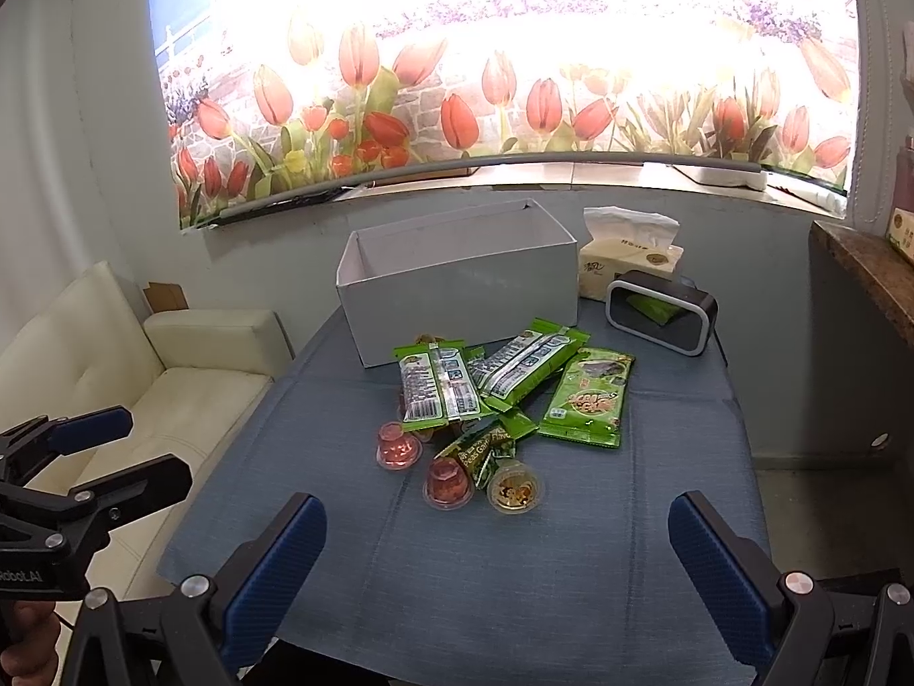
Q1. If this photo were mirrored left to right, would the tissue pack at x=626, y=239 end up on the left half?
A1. yes

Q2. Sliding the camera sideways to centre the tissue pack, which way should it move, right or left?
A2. right

